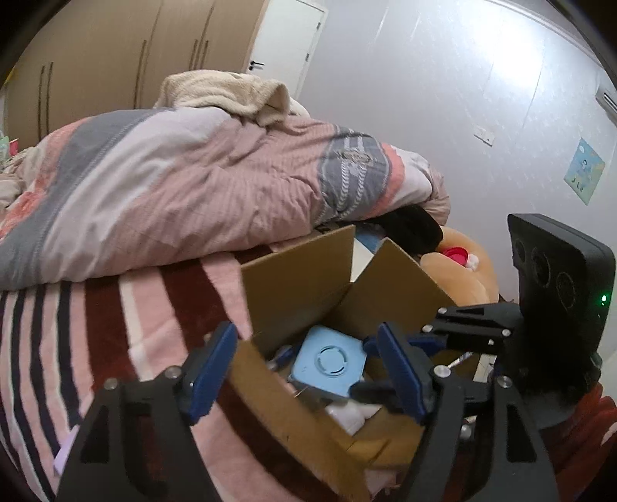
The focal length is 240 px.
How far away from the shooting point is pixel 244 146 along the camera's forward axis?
1.818ft

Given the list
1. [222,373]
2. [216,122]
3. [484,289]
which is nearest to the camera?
[222,373]

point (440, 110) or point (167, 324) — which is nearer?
point (167, 324)

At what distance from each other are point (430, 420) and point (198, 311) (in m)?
0.31

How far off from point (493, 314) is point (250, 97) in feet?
2.55

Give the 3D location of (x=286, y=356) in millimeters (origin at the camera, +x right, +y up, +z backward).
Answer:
(-25, -114, -265)

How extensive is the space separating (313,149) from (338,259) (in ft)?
1.50

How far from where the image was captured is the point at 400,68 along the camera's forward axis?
146.4cm

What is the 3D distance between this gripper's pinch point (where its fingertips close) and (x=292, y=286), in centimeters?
7.8

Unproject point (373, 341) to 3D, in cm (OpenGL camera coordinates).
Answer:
(4.6, -5.6, -15.4)

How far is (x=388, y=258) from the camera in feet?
0.76

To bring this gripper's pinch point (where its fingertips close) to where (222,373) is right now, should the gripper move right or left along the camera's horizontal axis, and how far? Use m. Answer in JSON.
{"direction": "left", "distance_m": 0.038}

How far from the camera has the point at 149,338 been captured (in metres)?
0.24

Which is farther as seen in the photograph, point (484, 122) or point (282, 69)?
point (282, 69)

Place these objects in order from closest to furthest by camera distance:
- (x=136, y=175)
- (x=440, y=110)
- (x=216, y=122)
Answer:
(x=136, y=175) → (x=216, y=122) → (x=440, y=110)

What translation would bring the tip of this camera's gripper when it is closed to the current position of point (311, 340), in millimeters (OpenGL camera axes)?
(4, -58, -138)

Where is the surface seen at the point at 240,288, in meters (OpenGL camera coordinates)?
(-0.104, -0.041, -0.352)

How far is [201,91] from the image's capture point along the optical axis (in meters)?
0.47

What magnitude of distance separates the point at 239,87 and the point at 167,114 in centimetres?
29.4

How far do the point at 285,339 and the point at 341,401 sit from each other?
0.349 ft

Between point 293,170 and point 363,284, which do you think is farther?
point 293,170

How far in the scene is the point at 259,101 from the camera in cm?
59.9

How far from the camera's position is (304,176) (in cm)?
45.0

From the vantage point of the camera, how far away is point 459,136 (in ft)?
4.50

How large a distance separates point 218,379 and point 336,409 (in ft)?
0.70

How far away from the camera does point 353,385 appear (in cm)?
12.3

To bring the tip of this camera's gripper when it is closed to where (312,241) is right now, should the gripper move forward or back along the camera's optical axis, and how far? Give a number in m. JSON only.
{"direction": "forward", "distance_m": 0.072}
